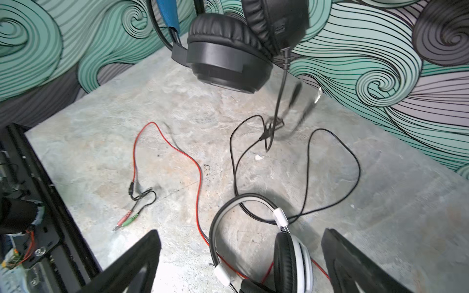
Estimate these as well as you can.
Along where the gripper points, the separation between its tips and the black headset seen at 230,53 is 4.7 in.
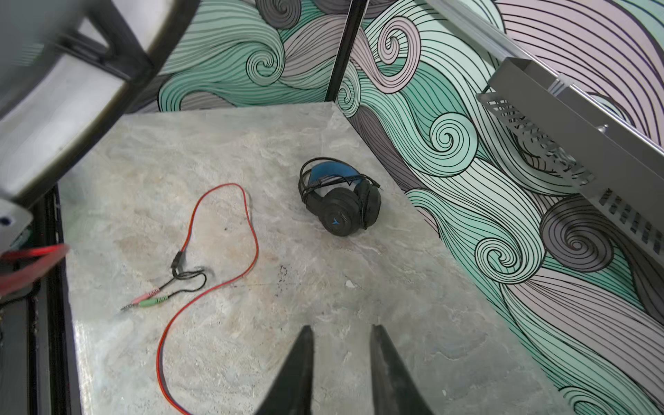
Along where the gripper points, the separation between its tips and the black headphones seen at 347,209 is 14.2 in.
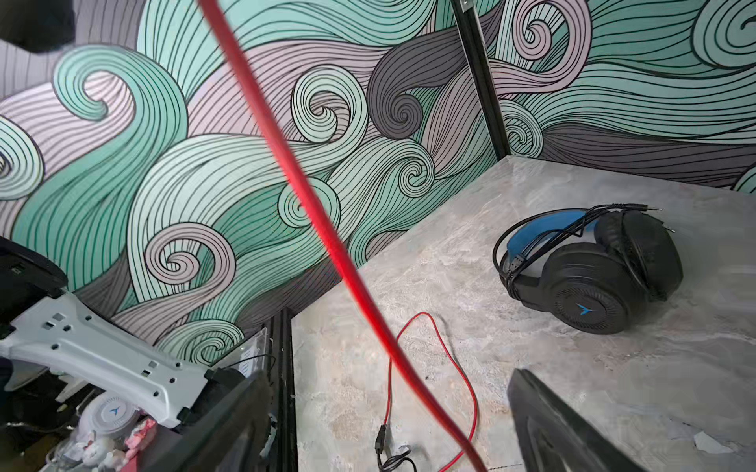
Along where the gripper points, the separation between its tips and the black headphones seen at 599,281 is 6.4 in.
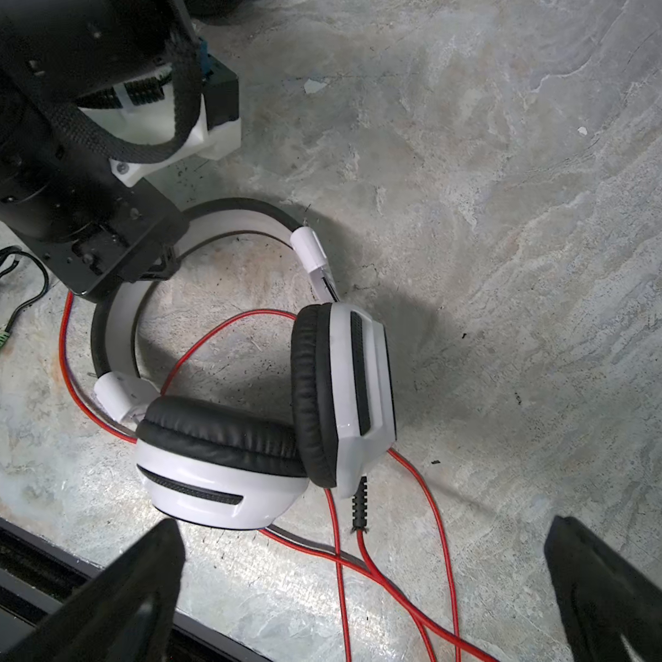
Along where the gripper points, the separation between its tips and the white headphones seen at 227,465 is 3.0 in.
